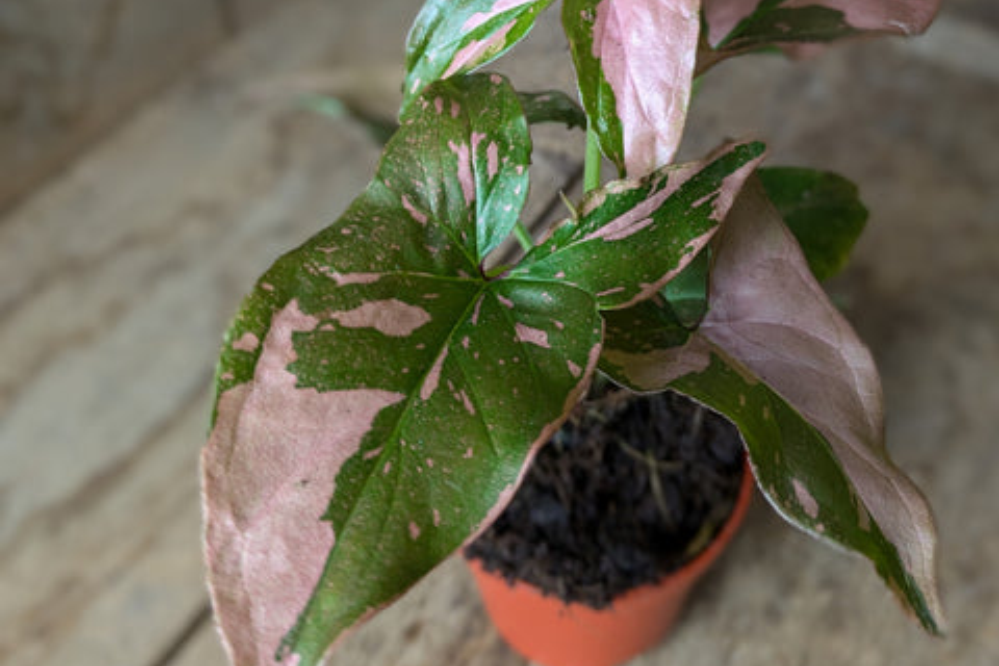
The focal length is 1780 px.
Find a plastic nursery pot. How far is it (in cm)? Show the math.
Position in the image: (592, 623)
Opposite edges: (506, 642), (746, 513)
Size in pixels = sqrt((746 - 506)^2 + (642 - 513)^2) = 272 px
Actual size: about 5.8 cm
Distance = focal length * actual size / size in pixels = 1780 * 5.8 / 272 = 38.0 cm
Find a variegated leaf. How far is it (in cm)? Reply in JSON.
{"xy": [383, 394], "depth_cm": 27.9}
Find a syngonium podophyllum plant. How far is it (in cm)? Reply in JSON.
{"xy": [637, 263], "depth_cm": 29.3}
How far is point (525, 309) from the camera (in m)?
0.295
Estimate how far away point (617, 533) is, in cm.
36.7
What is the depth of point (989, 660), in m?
0.409
